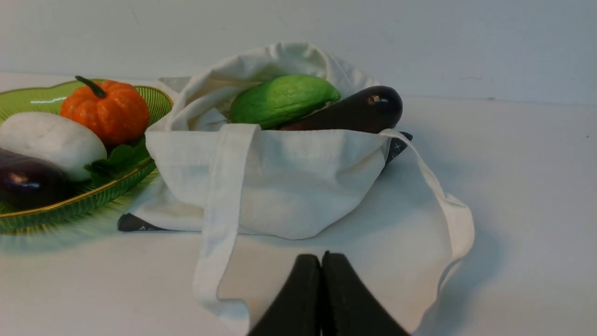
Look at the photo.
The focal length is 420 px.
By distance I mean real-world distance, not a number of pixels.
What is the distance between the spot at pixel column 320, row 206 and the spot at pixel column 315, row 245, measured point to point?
3.3 centimeters.
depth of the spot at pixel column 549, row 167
43.8 centimeters.
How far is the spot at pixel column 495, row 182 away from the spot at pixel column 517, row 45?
21.5 centimeters.
